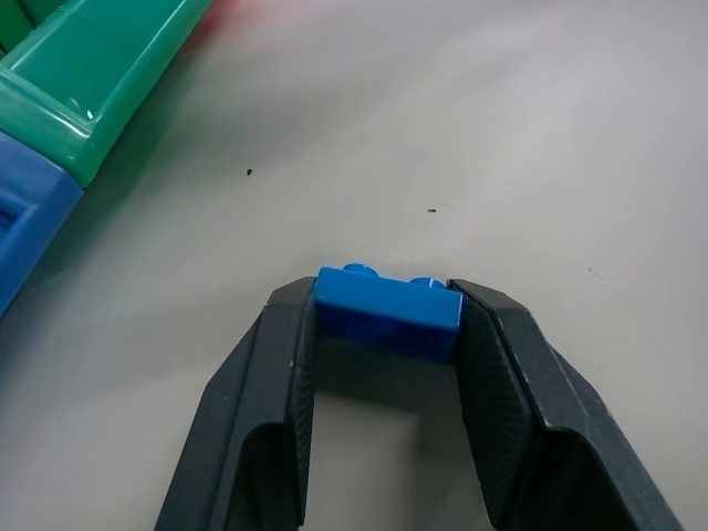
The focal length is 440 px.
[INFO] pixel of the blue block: 389,310
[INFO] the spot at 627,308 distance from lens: 4.0 inches
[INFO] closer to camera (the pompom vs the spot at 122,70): No pompom in view
